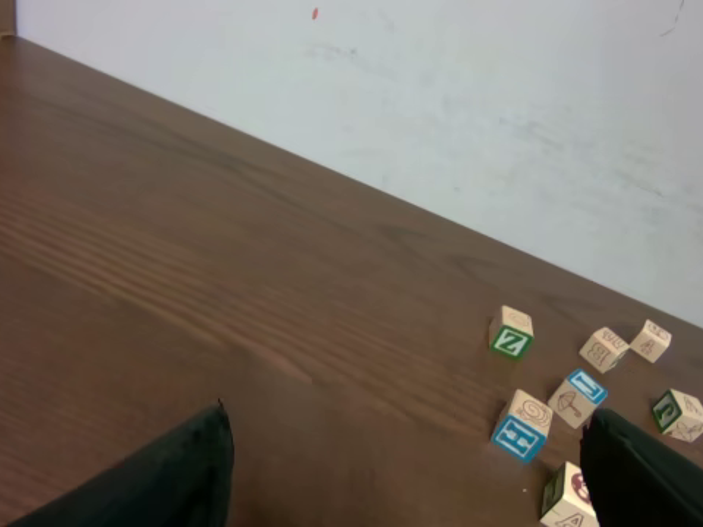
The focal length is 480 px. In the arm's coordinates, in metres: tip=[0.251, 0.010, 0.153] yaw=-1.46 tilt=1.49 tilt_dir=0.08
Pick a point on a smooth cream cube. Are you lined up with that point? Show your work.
Smooth cream cube: at (605, 349)
Where the gripper would land if lowered vertically: below the image
Error right in the image ≈ 0.259 m
Error up in the image ≈ 0.284 m
Image right, in the arm's axes = (cos(yaw), sin(yaw)) = (cos(-1.46), sin(-1.46)) = (0.111, -0.994)
Image up, in the arm's axes = (-sin(yaw), cos(yaw)) = (0.994, 0.111)
Move = error right × image right + error up × image up = 0.259 × (0.111, -0.994) + 0.284 × (0.994, 0.111) = (0.311, -0.226) m
New position = tip + move = (0.251, 0.010) + (0.311, -0.226) = (0.562, -0.216) m
Length of the move = √(0.311² + (-0.226)²) = 0.384 m
Lined up (within 0.02 m)? 0.384 ≥ 0.02, so no
